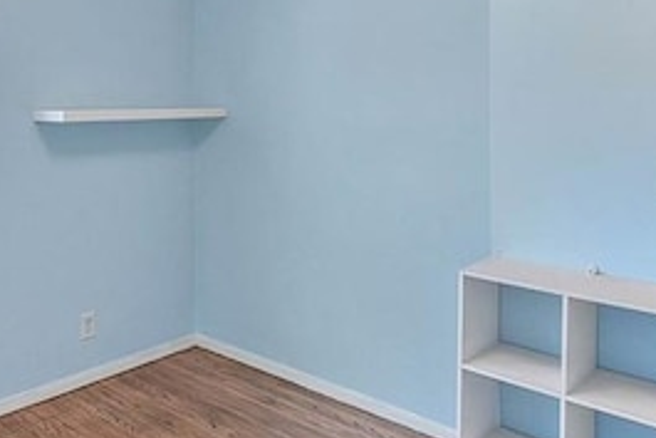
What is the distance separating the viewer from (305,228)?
3580 mm

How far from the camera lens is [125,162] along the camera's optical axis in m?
3.53

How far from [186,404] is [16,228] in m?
1.21

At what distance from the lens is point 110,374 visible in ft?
11.8

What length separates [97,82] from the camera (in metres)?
3.30

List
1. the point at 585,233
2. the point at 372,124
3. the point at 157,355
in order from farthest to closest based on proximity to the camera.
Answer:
the point at 157,355 > the point at 372,124 > the point at 585,233

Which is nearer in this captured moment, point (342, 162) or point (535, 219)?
point (535, 219)

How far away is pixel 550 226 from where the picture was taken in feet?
8.27

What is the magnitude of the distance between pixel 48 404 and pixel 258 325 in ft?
3.96

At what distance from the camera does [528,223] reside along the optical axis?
8.40ft

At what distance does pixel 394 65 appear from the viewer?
313cm

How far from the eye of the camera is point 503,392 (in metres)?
2.77

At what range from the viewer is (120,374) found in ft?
11.9

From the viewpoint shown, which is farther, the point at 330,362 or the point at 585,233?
the point at 330,362

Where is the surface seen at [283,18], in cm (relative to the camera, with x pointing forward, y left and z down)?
(345, 25, -107)

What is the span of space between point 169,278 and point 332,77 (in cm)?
155

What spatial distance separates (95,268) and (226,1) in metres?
1.68

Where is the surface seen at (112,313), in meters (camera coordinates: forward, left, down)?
(3.58, 1.20, 0.52)

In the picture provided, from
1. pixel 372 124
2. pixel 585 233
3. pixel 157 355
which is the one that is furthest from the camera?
pixel 157 355

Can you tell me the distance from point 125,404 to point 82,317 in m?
0.49

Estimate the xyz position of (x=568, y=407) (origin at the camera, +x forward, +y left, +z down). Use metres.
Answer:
(2.34, -0.68, 0.54)

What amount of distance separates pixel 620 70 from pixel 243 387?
92.2 inches
